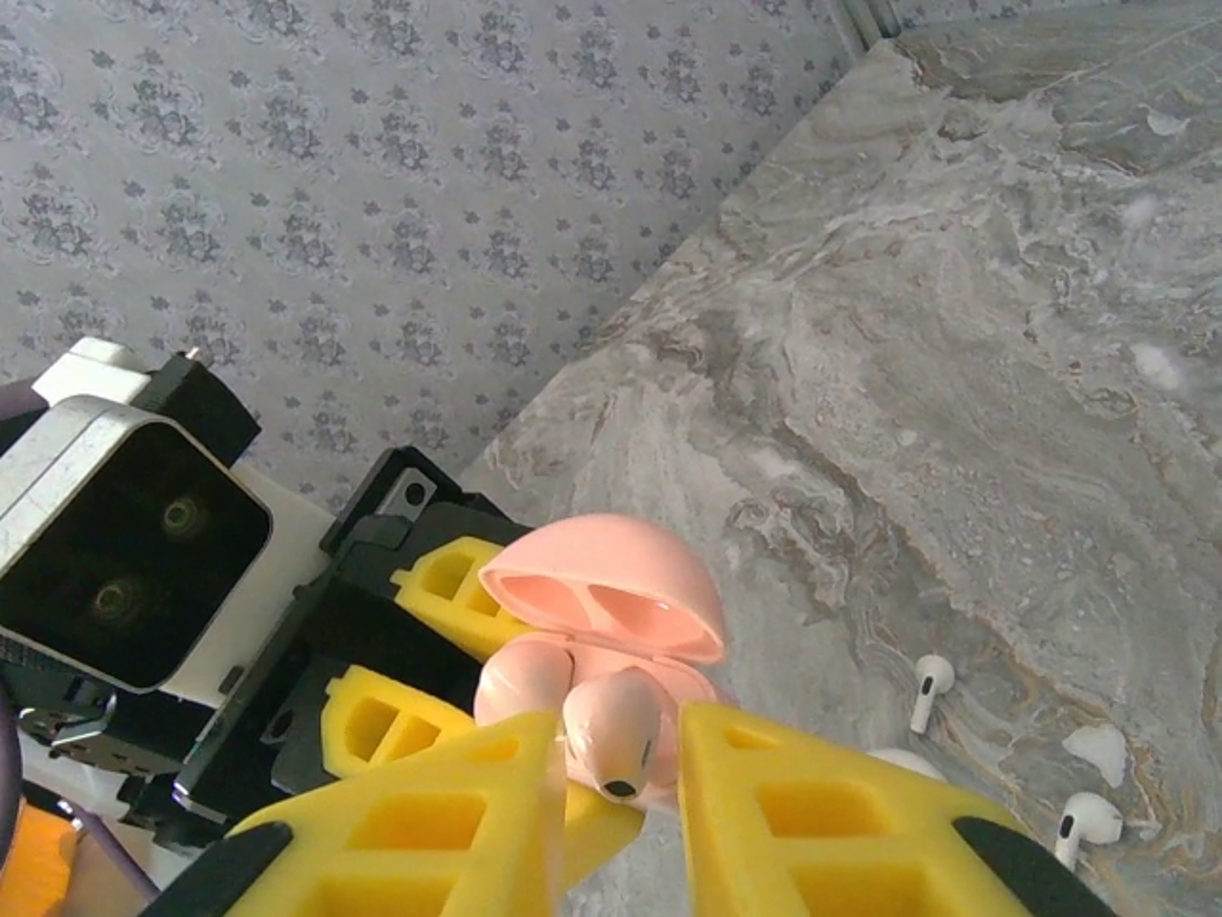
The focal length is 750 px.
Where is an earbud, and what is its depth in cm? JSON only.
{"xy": [1093, 820], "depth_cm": 24.6}
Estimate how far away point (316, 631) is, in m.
0.17
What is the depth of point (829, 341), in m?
0.49
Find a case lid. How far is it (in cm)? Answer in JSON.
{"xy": [621, 581], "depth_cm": 10.9}
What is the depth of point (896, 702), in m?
0.32
